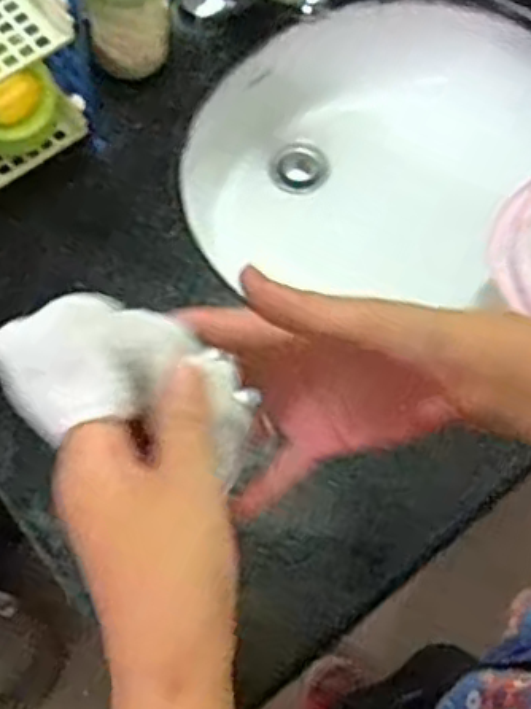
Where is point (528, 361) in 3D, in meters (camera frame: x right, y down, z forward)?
(0.121, 0.003, 0.432)

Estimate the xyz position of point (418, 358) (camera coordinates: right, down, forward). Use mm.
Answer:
(67, 1, 409)

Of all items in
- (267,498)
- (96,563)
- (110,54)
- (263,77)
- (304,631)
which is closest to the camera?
(96,563)

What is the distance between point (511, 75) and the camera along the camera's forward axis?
3.222 ft

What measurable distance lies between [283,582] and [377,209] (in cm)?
50.2

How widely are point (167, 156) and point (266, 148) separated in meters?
0.173

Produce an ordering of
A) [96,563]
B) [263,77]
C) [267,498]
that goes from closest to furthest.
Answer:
[96,563] < [267,498] < [263,77]

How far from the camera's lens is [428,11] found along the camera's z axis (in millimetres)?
954

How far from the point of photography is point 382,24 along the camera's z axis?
3.181 ft

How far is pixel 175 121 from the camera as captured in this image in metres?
0.866

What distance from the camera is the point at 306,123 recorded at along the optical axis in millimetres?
1005

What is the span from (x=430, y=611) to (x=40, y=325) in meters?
0.424

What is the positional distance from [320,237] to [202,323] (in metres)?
0.603

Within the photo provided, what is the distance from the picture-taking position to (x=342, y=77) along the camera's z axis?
996mm

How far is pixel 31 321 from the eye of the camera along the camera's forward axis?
351mm

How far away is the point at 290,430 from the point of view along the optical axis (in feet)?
1.547

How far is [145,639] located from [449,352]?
0.196 meters

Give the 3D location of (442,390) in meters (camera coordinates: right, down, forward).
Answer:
(0.082, 0.016, 0.432)

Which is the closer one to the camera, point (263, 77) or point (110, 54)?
point (110, 54)

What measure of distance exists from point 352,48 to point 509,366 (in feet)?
2.137

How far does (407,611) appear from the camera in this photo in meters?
0.663

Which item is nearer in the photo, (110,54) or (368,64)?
(110,54)

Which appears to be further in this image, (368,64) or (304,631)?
(368,64)
